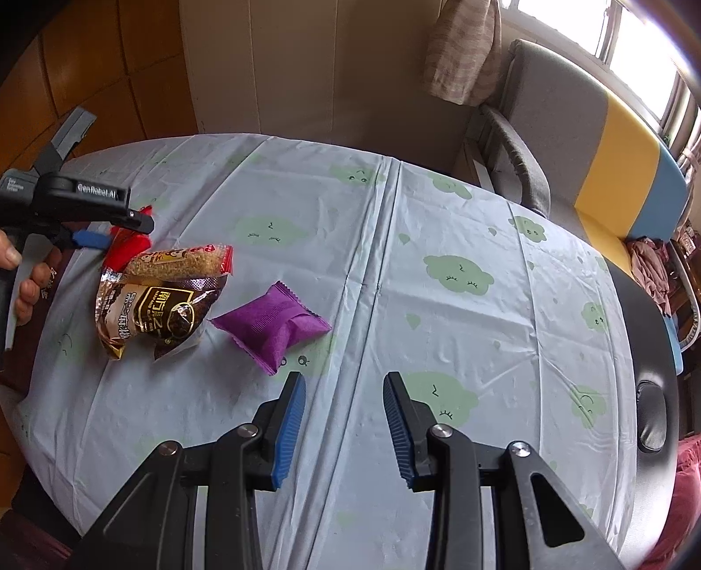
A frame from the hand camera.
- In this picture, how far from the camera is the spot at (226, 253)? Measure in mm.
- Its depth is about 202 mm.
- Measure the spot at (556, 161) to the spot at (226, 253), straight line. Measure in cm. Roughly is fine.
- Roughly 104 cm in a straight line.
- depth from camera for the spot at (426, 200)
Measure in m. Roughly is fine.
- Around 0.30 m.
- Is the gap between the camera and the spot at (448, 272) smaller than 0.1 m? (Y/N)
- N
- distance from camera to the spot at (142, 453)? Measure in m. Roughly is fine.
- 0.12 m or so.
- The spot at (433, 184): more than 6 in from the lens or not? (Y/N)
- Y
